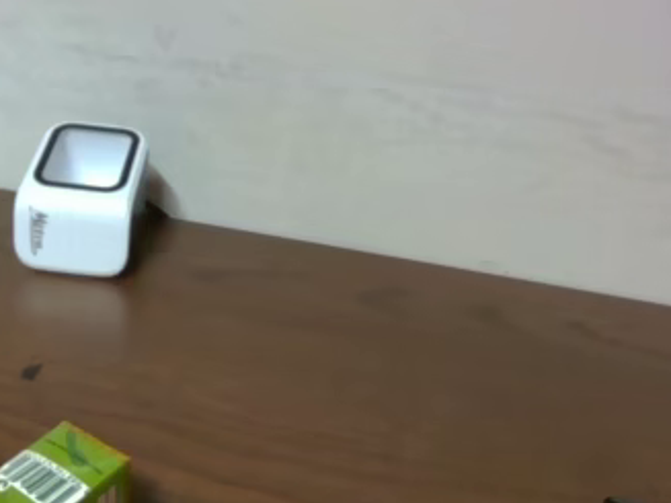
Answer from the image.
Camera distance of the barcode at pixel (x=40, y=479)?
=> The depth of the barcode at pixel (x=40, y=479) is 24.5 centimeters.
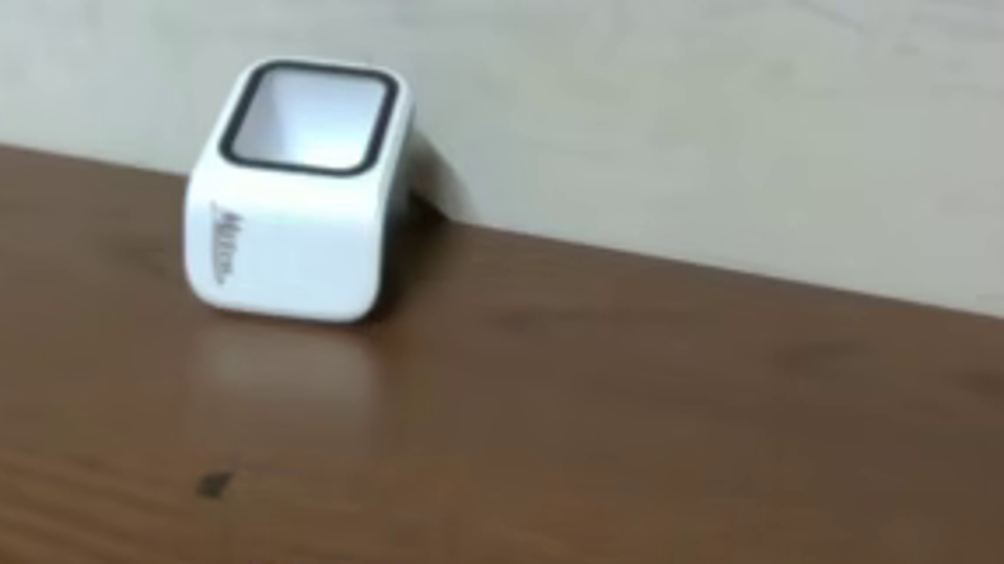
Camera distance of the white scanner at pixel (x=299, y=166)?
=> The depth of the white scanner at pixel (x=299, y=166) is 48.6 centimeters.
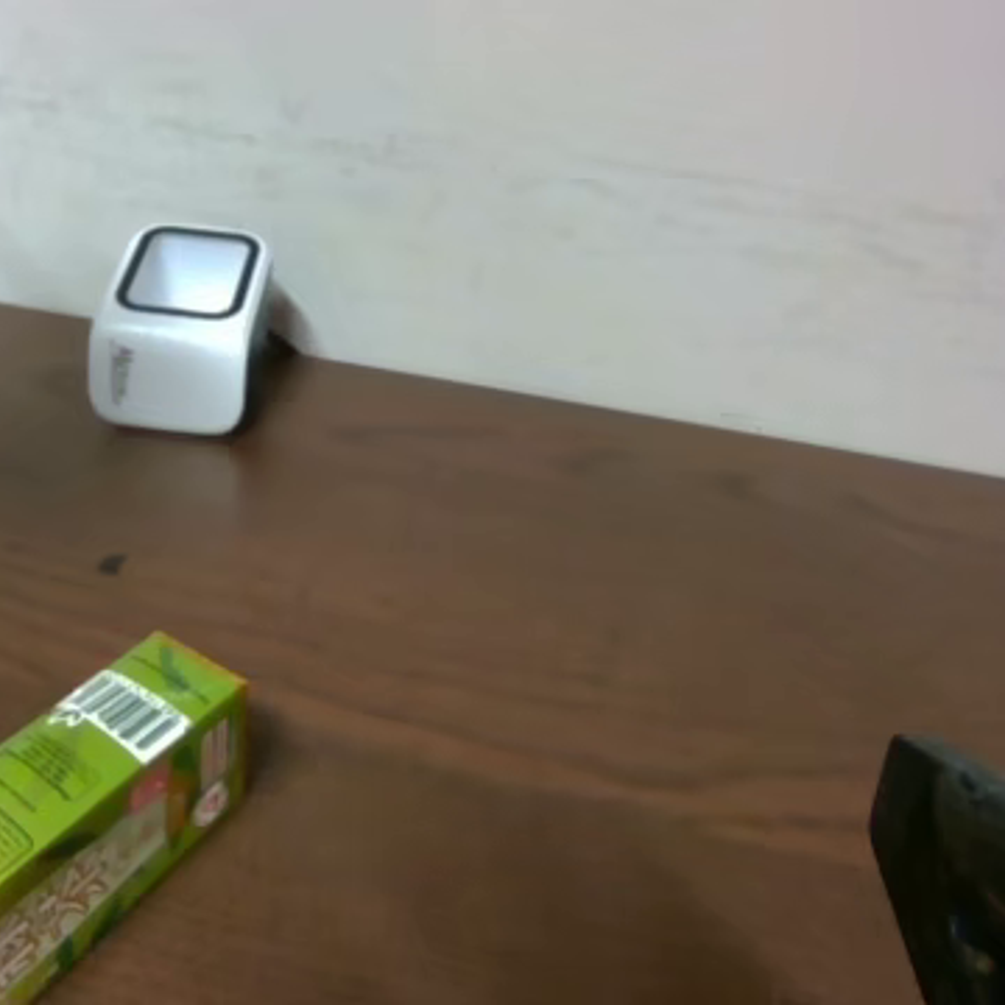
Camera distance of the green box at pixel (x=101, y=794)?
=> The depth of the green box at pixel (x=101, y=794) is 22.1 centimeters.
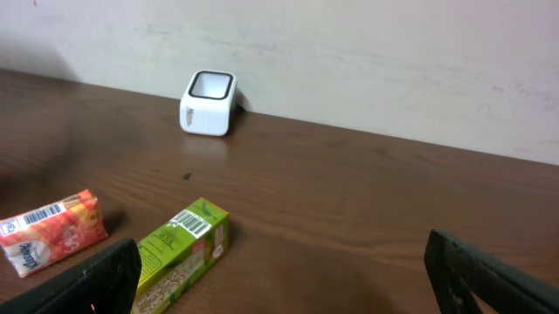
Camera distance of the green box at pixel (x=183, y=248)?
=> The depth of the green box at pixel (x=183, y=248) is 22.1 centimeters.
